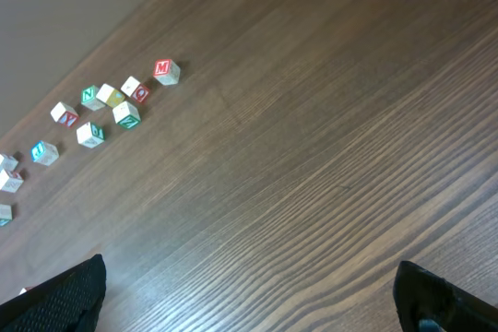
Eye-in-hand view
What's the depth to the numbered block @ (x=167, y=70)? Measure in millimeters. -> 495 mm.
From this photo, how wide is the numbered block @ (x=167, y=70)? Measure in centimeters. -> Just about 4.1 cm.
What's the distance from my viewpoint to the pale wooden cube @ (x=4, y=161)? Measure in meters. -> Roughly 0.579 m.
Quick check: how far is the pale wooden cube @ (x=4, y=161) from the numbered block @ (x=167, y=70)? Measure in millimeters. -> Somewhere around 384 mm.
